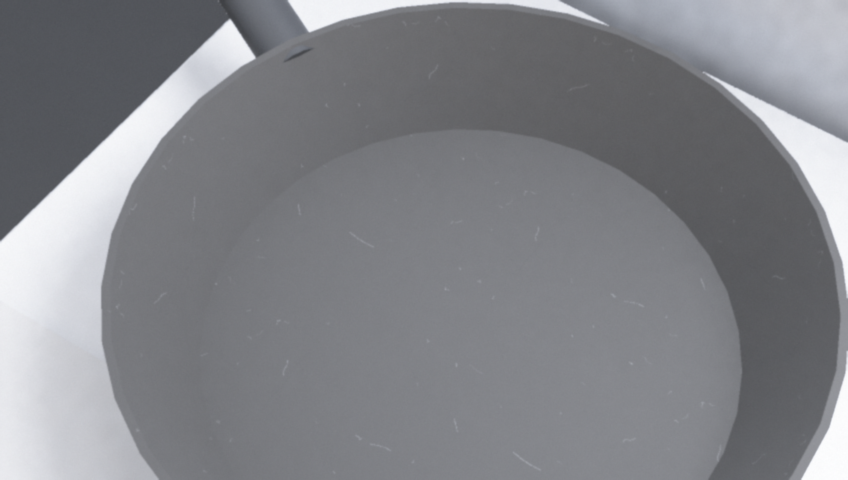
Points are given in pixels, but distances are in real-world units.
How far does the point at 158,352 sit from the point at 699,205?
0.652 feet

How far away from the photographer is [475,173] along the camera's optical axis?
1.878 ft

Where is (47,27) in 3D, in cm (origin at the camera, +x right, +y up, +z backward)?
(-39.8, 22.5, -163.1)

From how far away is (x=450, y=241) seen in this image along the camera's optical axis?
1.821 feet

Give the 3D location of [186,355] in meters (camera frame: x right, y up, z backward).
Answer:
(-0.080, -0.039, -0.519)

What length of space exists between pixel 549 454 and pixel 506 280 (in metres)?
0.07

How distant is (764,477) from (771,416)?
0.03 metres

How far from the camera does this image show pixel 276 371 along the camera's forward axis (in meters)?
0.52

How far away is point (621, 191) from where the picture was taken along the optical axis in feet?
1.86

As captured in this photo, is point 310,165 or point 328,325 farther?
point 310,165

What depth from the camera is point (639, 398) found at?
0.52m

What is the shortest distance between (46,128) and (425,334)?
1.10 metres

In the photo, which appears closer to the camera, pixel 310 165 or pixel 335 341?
pixel 335 341

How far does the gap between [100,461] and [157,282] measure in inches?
2.44

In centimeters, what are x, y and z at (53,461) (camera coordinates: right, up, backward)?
(-12.2, -7.3, -50.9)

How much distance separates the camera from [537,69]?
1.874 ft

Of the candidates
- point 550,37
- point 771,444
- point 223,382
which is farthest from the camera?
point 550,37

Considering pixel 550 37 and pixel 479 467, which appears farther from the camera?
pixel 550 37

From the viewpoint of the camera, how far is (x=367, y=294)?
0.54m

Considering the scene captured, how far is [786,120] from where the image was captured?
0.59m

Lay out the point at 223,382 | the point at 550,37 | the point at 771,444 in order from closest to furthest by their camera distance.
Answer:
the point at 771,444, the point at 223,382, the point at 550,37

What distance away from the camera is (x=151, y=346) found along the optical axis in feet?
1.65

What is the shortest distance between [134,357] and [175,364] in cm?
2.3
